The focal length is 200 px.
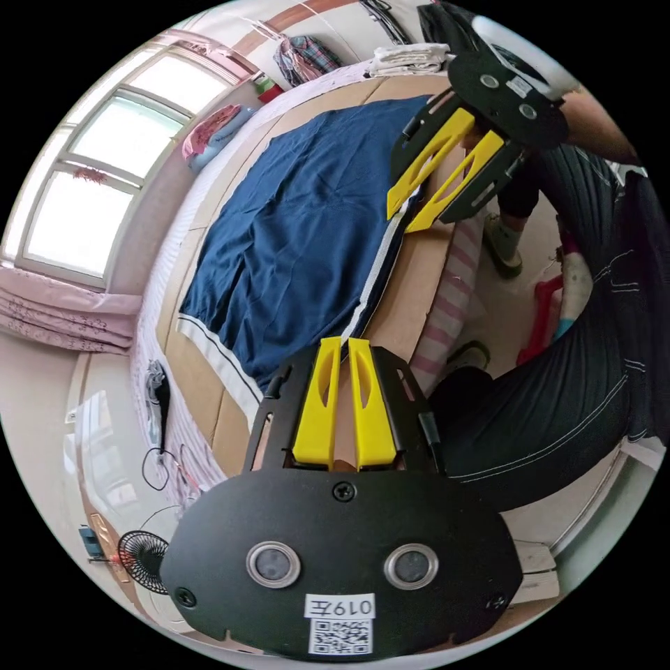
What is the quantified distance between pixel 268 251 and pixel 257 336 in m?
0.258

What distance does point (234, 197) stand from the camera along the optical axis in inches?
32.46

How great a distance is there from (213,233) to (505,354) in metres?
1.930

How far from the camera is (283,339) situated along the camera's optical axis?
45.6 cm

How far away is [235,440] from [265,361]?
1.123ft

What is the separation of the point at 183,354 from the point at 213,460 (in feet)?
1.827

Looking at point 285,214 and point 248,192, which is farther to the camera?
point 248,192

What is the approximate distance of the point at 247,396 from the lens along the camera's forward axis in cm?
50.1

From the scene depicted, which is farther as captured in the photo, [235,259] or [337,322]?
[235,259]

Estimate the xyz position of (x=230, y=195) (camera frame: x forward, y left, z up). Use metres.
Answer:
(0.922, 0.686, 0.923)

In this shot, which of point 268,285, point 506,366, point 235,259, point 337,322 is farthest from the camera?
point 506,366

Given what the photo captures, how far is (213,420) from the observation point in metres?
0.640

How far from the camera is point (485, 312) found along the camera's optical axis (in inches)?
44.37

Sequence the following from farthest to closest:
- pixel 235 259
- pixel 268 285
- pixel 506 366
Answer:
1. pixel 506 366
2. pixel 235 259
3. pixel 268 285

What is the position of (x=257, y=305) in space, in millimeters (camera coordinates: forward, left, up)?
(493, 219, 96)

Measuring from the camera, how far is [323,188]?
48.2 cm

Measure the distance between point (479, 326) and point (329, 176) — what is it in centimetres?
125.0

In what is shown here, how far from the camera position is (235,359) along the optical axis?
21.43 inches

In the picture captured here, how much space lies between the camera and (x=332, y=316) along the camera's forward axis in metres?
0.404

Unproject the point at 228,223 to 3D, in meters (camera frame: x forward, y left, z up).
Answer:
(0.766, 0.539, 0.572)

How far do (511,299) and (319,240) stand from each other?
4.571ft

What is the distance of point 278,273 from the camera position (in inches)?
19.00

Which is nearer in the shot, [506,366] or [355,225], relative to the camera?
[355,225]
